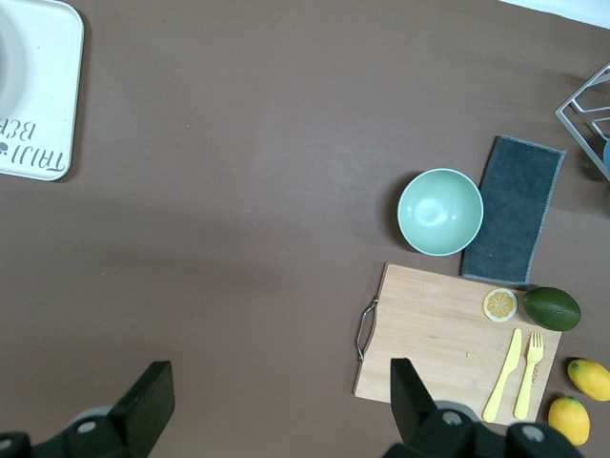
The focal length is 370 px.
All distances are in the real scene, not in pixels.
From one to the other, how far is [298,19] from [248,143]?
20.7 centimetres

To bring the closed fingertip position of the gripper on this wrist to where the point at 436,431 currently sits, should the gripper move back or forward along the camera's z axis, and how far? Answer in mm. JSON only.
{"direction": "back", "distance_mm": 65}

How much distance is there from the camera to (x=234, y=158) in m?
0.587

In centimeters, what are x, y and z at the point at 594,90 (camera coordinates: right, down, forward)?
(47.1, -23.0, 59.9)

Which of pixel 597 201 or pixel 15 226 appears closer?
pixel 15 226

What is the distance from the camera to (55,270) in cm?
59.1

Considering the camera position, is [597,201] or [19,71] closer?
[19,71]

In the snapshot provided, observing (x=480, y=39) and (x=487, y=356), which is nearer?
(x=480, y=39)

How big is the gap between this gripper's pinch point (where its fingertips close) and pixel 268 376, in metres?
0.502

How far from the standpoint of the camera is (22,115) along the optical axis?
56.3cm

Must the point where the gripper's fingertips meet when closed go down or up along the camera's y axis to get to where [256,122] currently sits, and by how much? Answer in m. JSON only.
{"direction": "up", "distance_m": 0.230}

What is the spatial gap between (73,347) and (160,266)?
201 millimetres

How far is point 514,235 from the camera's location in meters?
0.618

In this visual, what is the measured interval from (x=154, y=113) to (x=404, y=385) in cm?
57.5

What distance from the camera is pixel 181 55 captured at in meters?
0.567

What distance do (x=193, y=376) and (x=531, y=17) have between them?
804 millimetres

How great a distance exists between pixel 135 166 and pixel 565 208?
713 mm

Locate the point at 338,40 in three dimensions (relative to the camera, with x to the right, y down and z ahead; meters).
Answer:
(0.050, -0.297, 0.575)

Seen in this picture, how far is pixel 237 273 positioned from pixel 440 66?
467 millimetres

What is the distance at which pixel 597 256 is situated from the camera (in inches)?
24.81

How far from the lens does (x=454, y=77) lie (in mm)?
589

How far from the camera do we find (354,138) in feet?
1.942

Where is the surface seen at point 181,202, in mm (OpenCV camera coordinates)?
(-201, -44, 589)

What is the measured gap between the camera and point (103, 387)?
0.615 m

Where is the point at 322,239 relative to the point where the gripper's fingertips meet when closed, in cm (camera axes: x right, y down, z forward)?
(3.6, -4.4, 44.3)
